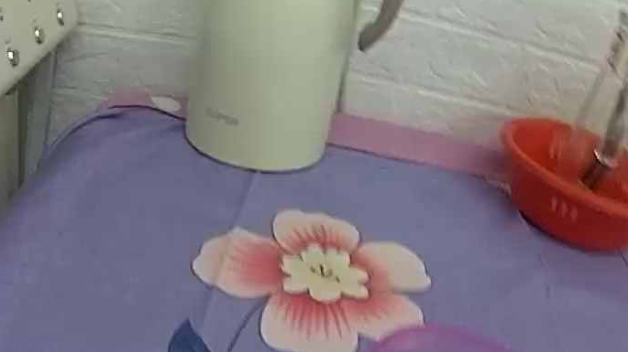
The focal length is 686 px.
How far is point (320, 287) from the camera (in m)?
0.46
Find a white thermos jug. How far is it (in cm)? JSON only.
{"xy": [285, 17], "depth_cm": 52.5}
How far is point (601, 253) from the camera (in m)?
0.58
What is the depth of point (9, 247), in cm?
43.7
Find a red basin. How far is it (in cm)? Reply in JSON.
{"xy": [586, 198], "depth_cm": 52.3}
